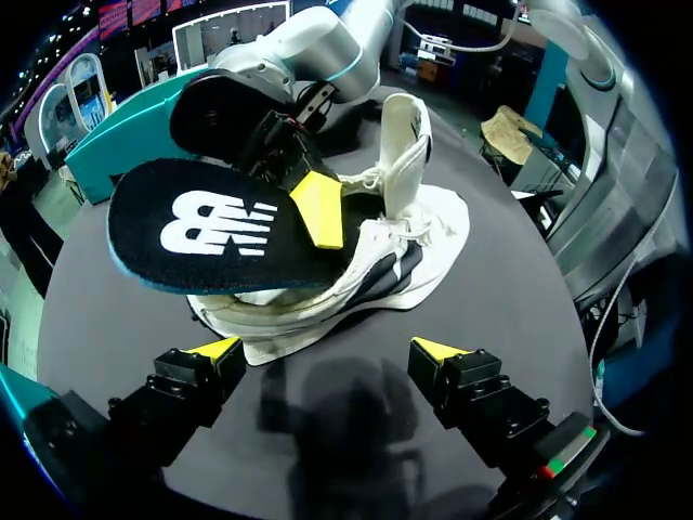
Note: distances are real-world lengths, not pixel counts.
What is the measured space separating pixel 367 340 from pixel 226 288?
154 millimetres

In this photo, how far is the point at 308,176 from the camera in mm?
118

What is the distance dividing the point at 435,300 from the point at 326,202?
0.544ft

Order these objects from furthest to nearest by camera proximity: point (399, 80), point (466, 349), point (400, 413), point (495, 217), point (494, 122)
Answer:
1. point (399, 80)
2. point (494, 122)
3. point (495, 217)
4. point (466, 349)
5. point (400, 413)

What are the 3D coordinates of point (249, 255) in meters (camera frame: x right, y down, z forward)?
(-0.034, -0.002, 0.083)

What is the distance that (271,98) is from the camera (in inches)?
5.08

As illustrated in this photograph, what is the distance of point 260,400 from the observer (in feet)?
0.52

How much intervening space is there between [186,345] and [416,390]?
0.714 feet

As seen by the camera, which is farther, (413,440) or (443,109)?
(443,109)

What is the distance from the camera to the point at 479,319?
211 mm

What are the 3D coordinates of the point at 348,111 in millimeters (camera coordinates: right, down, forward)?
(23, -365, 479)

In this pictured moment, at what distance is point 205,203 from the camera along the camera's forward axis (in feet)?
0.24

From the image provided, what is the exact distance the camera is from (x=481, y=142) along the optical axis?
2110 mm

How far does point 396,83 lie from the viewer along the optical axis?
3.16m

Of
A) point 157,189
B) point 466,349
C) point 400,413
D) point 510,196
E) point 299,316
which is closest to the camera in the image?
point 157,189

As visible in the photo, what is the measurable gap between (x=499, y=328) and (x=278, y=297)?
237mm

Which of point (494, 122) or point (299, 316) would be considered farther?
point (494, 122)

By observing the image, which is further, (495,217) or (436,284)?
(495,217)

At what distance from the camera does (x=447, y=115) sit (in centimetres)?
246.2

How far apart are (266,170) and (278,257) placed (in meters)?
0.09

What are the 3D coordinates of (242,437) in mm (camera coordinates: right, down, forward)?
(-81, 149, 137)

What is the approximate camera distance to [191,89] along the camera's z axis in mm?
93

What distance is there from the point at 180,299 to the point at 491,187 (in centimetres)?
51.8
